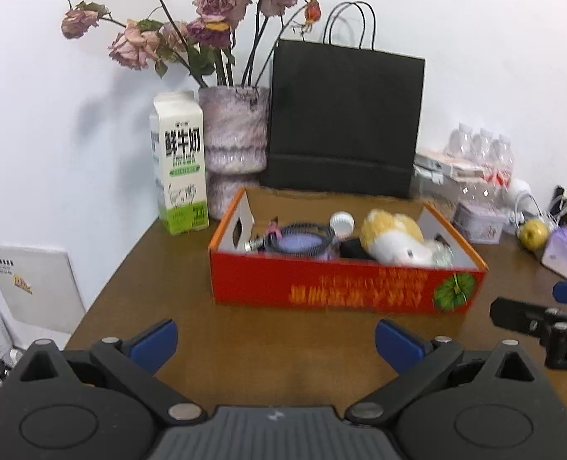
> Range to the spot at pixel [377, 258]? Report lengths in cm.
36.9
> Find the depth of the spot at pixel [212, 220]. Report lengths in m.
0.554
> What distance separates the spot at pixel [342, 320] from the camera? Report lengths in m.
0.331
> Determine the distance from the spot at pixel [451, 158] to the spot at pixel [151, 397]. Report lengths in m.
0.640
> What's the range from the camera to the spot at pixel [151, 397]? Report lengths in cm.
6.0
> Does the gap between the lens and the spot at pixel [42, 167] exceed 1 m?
No.
